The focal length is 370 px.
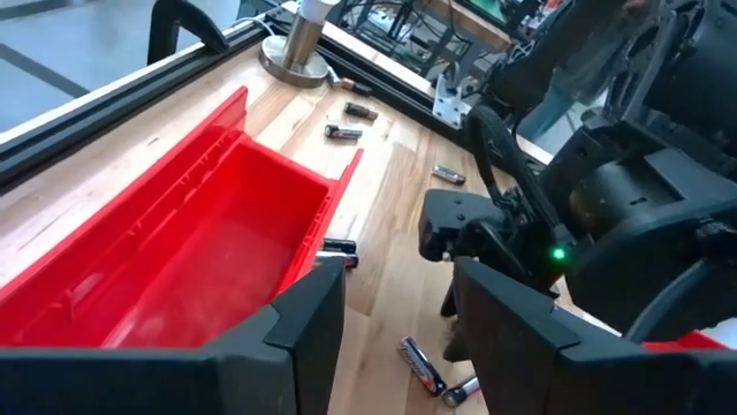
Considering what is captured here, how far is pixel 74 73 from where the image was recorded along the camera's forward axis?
152.1cm

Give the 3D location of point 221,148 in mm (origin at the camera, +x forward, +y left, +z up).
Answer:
(282, 113, 48)

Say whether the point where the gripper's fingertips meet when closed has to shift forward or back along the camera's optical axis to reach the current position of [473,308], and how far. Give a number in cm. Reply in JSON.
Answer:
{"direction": "back", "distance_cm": 1.9}

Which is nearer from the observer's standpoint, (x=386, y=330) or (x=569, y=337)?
(x=569, y=337)

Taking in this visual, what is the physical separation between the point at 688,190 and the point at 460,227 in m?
0.116

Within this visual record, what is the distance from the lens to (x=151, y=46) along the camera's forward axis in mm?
470

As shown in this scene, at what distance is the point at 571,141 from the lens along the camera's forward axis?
227 millimetres

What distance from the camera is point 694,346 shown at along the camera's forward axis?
1.143 ft

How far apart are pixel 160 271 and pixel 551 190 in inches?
10.58

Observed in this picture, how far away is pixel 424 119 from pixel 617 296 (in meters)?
0.476

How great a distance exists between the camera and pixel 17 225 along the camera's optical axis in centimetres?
24.3

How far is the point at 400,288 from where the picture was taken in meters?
0.357

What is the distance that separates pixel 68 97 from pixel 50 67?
0.193 m

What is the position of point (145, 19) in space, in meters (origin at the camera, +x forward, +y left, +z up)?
(1.993, 1.216, 1.037)

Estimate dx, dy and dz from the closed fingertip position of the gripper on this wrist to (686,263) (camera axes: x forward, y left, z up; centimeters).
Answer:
(4.3, -12.1, -0.3)

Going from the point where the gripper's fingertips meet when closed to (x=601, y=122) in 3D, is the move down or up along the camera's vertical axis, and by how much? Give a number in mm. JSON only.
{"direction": "up", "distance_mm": 69}

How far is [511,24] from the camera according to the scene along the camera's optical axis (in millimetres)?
1601

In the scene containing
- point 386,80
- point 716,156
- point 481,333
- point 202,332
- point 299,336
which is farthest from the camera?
point 386,80

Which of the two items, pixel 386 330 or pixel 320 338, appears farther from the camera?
pixel 386 330

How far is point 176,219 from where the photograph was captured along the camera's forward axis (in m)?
0.252

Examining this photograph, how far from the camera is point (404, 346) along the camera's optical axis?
0.306 meters

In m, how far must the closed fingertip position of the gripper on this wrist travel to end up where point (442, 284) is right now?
0.289

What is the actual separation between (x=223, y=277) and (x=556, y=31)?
46.6cm

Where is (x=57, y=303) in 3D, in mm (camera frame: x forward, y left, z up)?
(161, 137, -41)

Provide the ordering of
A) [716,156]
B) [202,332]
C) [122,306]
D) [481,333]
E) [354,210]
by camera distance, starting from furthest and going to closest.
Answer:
[354,210], [202,332], [122,306], [716,156], [481,333]

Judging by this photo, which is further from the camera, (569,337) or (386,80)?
(386,80)

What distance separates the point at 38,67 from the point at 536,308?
79.46 inches
